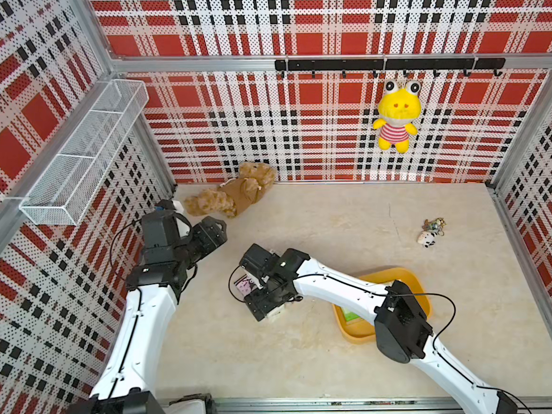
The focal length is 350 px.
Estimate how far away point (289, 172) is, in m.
1.279
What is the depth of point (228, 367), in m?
0.852
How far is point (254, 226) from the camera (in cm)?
112.2
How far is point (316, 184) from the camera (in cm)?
127.4
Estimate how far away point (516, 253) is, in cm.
107.7
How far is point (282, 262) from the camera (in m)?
0.697
